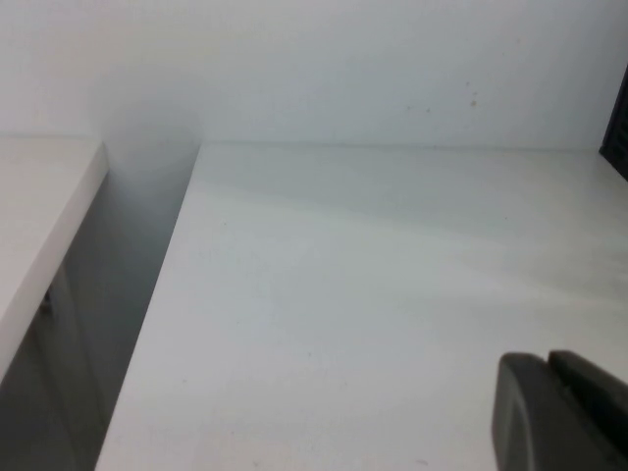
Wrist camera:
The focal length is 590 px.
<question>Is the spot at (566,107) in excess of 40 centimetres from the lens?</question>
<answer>Yes.</answer>
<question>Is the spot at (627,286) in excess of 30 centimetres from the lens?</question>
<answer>Yes.</answer>
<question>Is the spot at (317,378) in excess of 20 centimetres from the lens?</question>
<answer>Yes.</answer>
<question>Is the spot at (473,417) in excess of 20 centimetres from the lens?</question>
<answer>Yes.</answer>
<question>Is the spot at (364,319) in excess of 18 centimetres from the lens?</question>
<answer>Yes.</answer>
